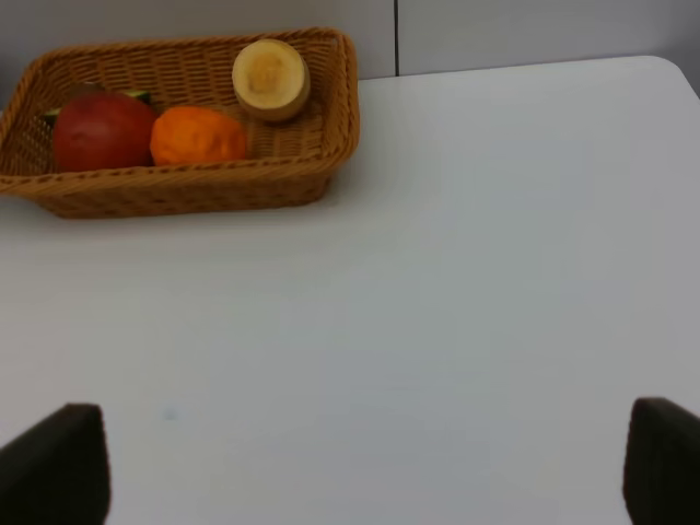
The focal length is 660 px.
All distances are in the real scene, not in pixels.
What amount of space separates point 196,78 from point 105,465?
0.545 metres

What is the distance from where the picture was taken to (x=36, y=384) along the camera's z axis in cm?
44.4

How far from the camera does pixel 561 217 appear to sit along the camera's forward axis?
1.656ft

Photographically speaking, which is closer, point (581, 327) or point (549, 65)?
point (581, 327)

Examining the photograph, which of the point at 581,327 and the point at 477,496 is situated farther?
the point at 581,327

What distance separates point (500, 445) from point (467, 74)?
39.0 centimetres

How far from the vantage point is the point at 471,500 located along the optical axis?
0.366 metres

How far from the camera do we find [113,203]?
1.680ft

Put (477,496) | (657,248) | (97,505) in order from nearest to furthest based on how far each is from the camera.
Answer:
(97,505)
(477,496)
(657,248)

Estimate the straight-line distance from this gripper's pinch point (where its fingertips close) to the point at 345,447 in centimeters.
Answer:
28.4

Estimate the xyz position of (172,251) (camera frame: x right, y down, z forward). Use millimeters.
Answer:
(-137, -12, 515)

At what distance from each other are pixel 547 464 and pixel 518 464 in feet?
0.051

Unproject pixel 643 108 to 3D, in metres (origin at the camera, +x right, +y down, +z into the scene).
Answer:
(0.259, -0.139, 0.585)

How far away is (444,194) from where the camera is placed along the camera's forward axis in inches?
20.99

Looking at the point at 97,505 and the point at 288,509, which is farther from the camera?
the point at 288,509

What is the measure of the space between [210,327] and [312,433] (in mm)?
113

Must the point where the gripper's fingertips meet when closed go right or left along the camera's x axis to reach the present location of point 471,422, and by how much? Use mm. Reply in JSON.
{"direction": "right", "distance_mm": 70}

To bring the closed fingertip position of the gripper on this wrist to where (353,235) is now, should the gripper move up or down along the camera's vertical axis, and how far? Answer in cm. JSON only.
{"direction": "up", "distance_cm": 5.5}

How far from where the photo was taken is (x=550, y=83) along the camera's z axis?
0.622m

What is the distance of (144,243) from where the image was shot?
523mm

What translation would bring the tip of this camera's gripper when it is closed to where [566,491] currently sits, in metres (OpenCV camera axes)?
(0.115, 0.092, 0.245)

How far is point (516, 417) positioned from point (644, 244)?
17.5cm

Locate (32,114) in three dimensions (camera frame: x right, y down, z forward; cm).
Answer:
(-26.5, -12.8, 55.9)

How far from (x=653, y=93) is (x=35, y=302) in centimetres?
54.7

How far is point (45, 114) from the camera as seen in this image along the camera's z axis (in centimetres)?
56.8

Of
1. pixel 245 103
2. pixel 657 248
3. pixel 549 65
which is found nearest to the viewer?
pixel 657 248

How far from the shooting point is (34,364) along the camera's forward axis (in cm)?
45.5
